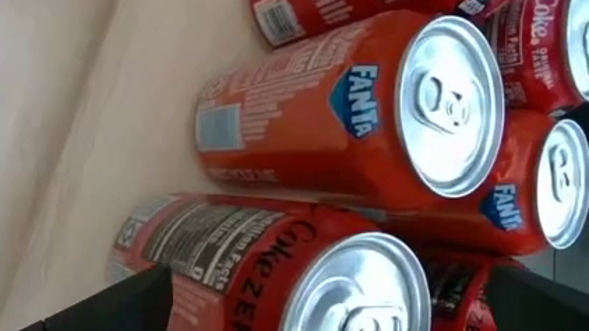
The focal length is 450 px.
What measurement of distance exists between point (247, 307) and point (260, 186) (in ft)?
0.27

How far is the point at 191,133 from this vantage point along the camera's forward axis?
21.6cm

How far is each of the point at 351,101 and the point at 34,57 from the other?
0.542 ft

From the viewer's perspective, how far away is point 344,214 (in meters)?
0.12

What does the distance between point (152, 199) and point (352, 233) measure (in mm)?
117

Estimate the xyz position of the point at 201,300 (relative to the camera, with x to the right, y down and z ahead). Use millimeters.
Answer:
(-25, 37, 120)

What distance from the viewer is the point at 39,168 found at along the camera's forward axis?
0.21 meters

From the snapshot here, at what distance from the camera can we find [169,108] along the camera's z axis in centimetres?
21.0

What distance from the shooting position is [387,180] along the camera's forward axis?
0.429 ft

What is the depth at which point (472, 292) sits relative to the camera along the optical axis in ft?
0.58

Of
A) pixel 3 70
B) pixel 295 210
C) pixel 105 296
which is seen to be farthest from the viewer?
pixel 3 70

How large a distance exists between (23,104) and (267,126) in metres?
0.13

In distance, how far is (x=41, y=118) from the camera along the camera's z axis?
0.706 ft

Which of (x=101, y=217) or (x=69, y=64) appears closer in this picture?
(x=101, y=217)

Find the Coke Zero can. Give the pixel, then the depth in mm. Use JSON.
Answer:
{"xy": [303, 314], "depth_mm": 103}

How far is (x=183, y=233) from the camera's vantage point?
149 millimetres

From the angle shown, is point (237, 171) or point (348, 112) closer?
point (348, 112)

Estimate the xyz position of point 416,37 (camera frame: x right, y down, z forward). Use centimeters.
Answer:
(3.3, -3.5, 12.5)
